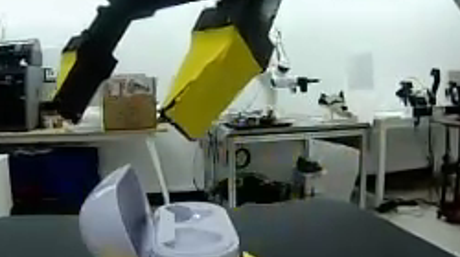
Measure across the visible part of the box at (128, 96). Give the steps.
True size ≈ 34.2 cm
Edge pixels: (128, 76), (128, 129)
Apparent size = 129 − 76 = 53 px
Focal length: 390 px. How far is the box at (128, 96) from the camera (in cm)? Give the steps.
Distance = focal length × true size ÷ apparent size = 390 × 34.2 ÷ 53 = 251.7 cm
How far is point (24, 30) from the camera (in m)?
2.996
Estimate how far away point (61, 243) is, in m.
0.540
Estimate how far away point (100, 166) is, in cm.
309.7
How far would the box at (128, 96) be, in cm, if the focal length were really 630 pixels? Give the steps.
Distance = focal length × true size ÷ apparent size = 630 × 34.2 ÷ 53 = 406.5 cm
